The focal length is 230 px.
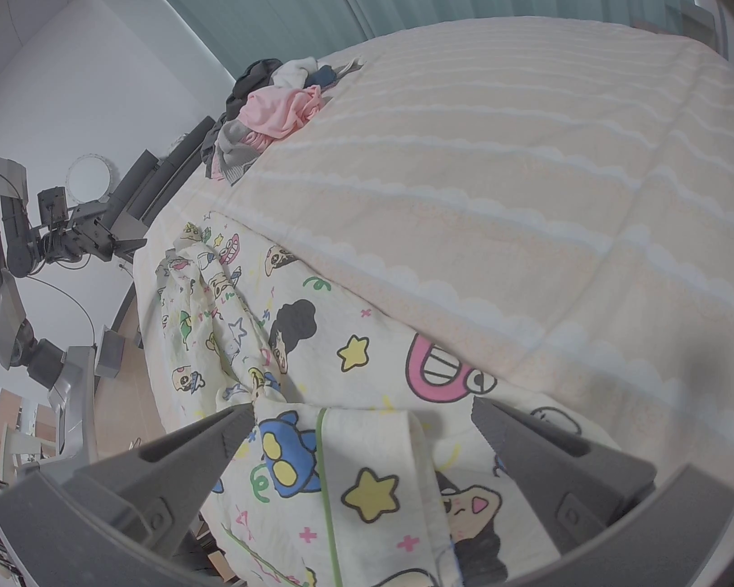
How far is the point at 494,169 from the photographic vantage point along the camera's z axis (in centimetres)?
16.6

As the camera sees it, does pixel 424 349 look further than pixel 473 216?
No

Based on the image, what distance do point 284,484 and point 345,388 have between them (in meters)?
0.06

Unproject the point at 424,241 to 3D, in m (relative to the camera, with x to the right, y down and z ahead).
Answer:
(0.042, -0.037, 0.165)

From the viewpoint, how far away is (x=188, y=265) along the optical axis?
0.31 metres

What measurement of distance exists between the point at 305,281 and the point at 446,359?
0.12 metres

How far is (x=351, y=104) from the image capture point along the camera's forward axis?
359 mm

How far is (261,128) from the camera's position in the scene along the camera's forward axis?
39.4 centimetres

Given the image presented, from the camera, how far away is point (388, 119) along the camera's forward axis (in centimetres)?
27.0

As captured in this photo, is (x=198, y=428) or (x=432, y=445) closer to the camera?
(x=198, y=428)

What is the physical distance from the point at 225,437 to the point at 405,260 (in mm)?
146

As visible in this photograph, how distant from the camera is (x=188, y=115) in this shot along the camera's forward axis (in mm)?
1541

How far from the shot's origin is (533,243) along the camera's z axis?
13.0 cm

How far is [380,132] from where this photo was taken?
0.857 feet

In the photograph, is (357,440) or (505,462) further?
(357,440)

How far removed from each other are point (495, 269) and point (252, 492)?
0.19m

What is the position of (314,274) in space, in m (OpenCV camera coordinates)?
(-0.042, -0.015, 0.182)

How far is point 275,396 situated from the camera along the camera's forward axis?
0.12m

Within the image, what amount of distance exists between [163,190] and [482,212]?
2606 millimetres

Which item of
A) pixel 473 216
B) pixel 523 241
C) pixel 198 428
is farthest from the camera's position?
pixel 473 216

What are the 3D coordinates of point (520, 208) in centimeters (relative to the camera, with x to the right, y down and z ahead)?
(10.9, -5.9, 14.3)

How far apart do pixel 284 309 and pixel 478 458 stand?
0.16 m

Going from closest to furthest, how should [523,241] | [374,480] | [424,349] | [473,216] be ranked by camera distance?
[374,480], [424,349], [523,241], [473,216]
